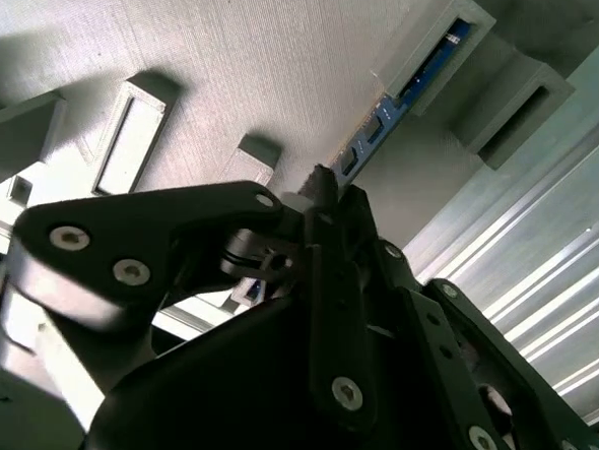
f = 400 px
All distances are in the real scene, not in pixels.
direct distance the spot at (568, 120)–the spot at (585, 55): 3 cm
the spot at (585, 55) z-depth: 14 cm
the spot at (42, 280) z-depth: 7 cm
the spot at (126, 368) depth: 7 cm
the spot at (415, 230) depth (from camera): 19 cm
